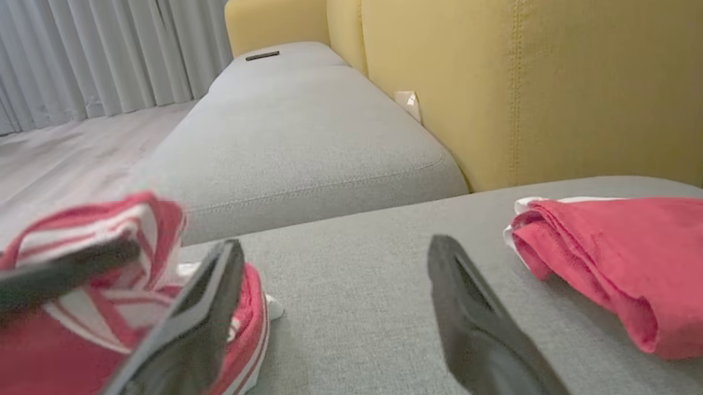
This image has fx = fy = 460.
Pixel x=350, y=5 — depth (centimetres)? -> ~174.8 cm
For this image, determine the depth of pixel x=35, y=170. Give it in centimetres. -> ~236.5 cm
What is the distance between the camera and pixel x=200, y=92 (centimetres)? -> ~368.8 cm
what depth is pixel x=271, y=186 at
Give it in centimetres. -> ~66.4 cm
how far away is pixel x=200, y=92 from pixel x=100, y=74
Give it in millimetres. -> ~771 mm
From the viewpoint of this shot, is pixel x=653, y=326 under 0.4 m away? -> Yes
